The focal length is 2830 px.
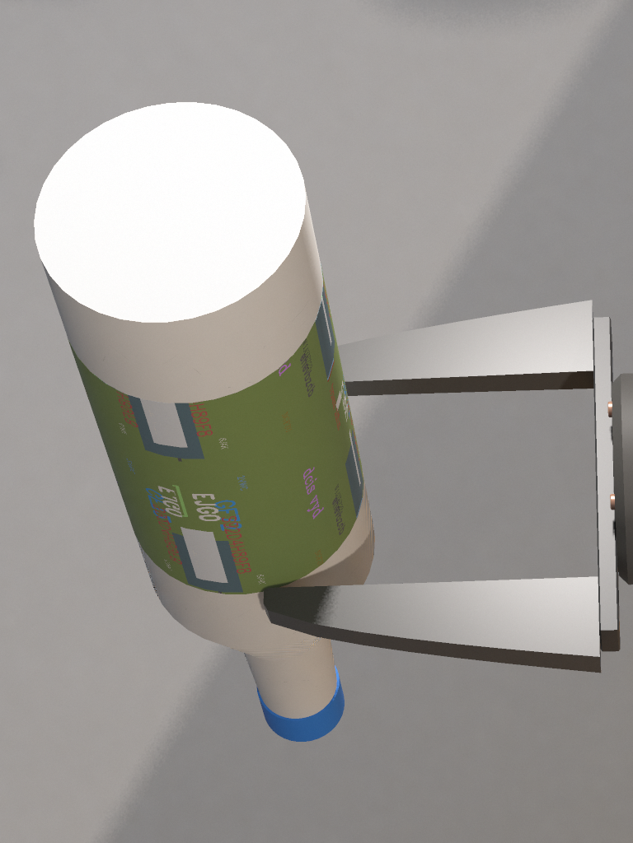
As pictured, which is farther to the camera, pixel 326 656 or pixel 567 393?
pixel 567 393

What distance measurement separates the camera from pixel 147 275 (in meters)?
0.769

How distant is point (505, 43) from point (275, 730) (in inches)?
45.58

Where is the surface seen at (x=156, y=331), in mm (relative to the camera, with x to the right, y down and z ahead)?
(-43, -24, 764)

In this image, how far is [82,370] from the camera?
812 mm

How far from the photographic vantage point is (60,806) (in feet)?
6.798

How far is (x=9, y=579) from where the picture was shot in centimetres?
208.2

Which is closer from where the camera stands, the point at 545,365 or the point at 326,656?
the point at 545,365

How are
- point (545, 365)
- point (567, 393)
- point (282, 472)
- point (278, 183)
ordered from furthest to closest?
point (567, 393) > point (545, 365) > point (282, 472) > point (278, 183)

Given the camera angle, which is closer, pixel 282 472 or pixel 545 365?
pixel 282 472

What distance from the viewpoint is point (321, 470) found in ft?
2.794

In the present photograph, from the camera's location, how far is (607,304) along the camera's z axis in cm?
209.0

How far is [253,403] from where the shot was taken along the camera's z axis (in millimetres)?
801

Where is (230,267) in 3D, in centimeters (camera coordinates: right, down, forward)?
(-2.3, -4.2, 76.7)

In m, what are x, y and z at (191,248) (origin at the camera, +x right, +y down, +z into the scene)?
(-0.034, -0.047, 0.773)

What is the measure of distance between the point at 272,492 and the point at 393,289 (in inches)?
49.55

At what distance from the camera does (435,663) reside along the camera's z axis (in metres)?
2.076

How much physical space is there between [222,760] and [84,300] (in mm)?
1335

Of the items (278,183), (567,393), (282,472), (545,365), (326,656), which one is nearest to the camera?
(278,183)

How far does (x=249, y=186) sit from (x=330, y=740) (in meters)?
1.326

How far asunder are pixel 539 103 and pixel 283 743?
511 millimetres

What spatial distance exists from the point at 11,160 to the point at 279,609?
4.160 ft

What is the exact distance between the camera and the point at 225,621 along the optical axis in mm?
903
